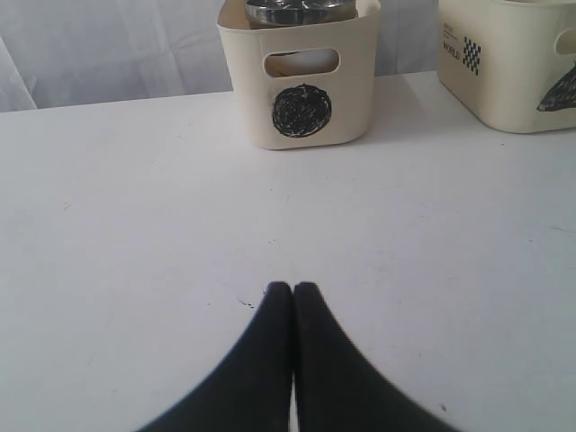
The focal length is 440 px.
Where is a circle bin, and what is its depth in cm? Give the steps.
Pixel: (310, 107)
Endpoints: (230, 74), (373, 74)
Apparent span = 373 − 230 = 143 px
True span ≈ 15.4 cm
Depth = focal length × true span / apparent span = 440 × 15.4 / 143 = 47.4 cm
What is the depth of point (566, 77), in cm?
45.1
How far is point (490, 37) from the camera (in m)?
0.469
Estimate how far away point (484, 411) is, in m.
0.251
